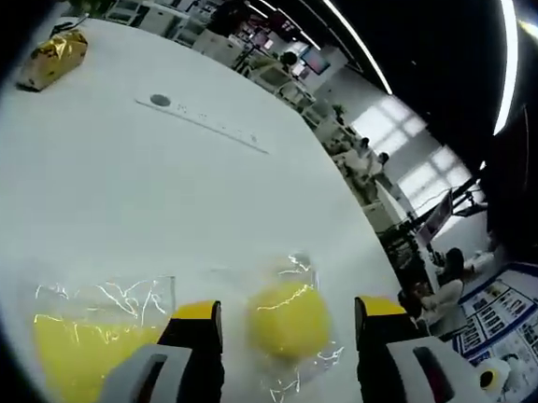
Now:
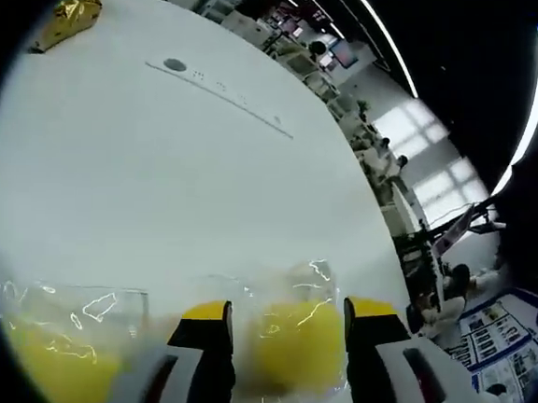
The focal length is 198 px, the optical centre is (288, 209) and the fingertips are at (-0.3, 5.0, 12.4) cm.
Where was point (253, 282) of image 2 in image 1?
[243, 271]
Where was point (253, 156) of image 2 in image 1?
[236, 174]
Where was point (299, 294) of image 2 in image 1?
[284, 279]
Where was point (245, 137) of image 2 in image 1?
[227, 159]
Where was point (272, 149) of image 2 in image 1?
[252, 167]
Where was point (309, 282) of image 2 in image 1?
[292, 269]
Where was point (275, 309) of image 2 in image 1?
[263, 292]
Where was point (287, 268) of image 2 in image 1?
[271, 260]
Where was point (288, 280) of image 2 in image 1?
[273, 269]
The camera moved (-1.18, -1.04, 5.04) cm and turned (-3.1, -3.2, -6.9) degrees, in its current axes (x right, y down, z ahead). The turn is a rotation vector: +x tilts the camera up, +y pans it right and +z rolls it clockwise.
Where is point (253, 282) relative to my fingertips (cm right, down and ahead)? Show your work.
In image 1: (243, 271)
Lens distortion: small
Without the rotation = (243, 271) rotated by (3.1, 3.2, 6.9) degrees = (249, 254)
Disparity in y = 254 − 282 = -28 px
Pixels from centre = 254 − 209 = 45 px
Depth = (focal length × move down − pixels from centre × move ahead) / disparity = (198 × (-1.04) − 45 × 5.04) / (-28) = (-205.92 − 226.8) / (-28) = -432.72 / (-28) = 15.5 cm
Right of the camera ≈ -2.9 cm
Down from the camera ≈ 6.0 cm
Offset = (right, down, depth) − fingertips = (-2.9, 6.0, 15.5) − (-0.3, 5.0, 12.4) = (-2.6, 1.0, 3.1) cm
Between the fingers? no
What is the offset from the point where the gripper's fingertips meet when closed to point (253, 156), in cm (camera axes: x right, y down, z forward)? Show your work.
In image 1: (236, 174)
Lens distortion: small
Without the rotation = (236, 174) rotated by (3.1, 3.2, 6.9) degrees = (252, 158)
Disparity in y = 158 − 156 = 2 px, too small to triangulate
Depth ≈ 24.0 cm
Right of the camera ≈ -4.4 cm
Down from the camera ≈ -6.7 cm
Offset = (right, down, depth) − fingertips = (-4.4, -6.7, 24.0) − (-0.3, 5.0, 12.4) = (-4.1, -11.7, 11.6) cm
Between the fingers? no
